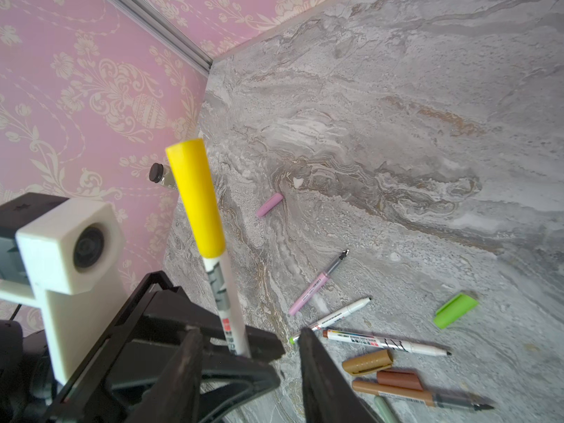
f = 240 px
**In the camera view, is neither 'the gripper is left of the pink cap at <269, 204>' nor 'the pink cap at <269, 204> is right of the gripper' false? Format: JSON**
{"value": "yes"}

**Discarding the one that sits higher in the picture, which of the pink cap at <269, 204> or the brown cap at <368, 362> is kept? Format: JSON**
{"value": "the brown cap"}

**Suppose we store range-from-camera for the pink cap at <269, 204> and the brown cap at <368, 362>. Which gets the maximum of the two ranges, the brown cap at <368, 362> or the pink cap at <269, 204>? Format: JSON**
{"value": "the pink cap"}

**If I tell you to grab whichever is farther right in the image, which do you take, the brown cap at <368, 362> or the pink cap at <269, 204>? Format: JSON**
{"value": "the brown cap"}

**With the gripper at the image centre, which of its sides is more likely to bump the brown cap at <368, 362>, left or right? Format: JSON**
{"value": "right"}

